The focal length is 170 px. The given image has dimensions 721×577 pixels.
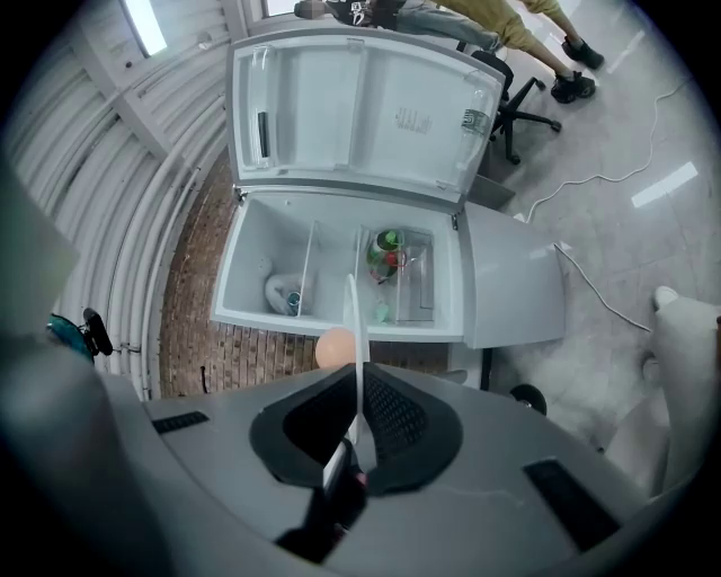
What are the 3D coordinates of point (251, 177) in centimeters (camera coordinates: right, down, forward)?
(-35.8, -34.7, 44.0)

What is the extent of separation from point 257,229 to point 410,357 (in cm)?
108.1

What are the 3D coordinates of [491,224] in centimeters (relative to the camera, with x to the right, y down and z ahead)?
(48.5, -22.4, 53.0)

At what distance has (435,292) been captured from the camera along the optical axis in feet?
2.089

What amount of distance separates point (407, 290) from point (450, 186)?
0.390 meters

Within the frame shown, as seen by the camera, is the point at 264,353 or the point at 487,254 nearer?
the point at 487,254

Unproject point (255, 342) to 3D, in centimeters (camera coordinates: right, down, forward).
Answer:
(-66.2, 35.5, 92.2)

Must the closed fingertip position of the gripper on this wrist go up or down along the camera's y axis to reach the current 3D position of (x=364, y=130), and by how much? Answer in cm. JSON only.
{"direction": "up", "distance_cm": 46.5}

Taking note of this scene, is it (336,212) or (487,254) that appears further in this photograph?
(336,212)

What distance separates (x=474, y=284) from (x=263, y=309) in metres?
0.807

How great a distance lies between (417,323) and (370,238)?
1.483ft

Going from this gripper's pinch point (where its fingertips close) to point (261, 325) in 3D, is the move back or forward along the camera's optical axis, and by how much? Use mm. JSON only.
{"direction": "forward", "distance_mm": 338}

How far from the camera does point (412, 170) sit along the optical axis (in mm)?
441

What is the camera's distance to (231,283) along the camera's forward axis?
0.484m

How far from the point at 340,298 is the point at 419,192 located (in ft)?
2.079

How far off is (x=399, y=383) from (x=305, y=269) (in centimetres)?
62.0

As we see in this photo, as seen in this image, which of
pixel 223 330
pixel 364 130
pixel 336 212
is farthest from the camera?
pixel 223 330

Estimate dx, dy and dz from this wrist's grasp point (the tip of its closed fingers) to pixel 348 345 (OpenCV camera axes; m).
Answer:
(-0.005, -0.002, 0.032)

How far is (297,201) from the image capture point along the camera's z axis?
0.562 metres

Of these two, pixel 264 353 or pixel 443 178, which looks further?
pixel 264 353

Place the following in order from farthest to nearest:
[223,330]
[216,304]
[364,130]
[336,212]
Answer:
1. [223,330]
2. [336,212]
3. [216,304]
4. [364,130]

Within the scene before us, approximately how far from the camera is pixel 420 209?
22.43 inches

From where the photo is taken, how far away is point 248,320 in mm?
440

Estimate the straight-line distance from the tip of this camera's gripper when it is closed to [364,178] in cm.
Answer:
51.2

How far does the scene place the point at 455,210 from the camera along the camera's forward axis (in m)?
0.530

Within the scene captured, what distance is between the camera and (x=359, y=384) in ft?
0.329

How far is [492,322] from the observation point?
1.471ft
